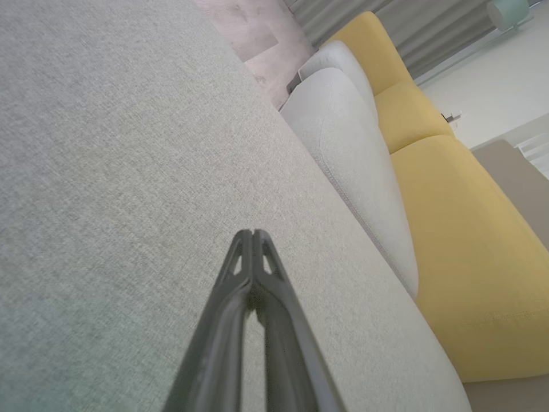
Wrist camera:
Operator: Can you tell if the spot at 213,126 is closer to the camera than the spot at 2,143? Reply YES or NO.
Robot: NO.
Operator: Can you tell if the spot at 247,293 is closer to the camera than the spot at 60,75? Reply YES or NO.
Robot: YES.
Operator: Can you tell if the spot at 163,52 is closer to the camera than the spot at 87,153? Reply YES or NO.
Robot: NO.
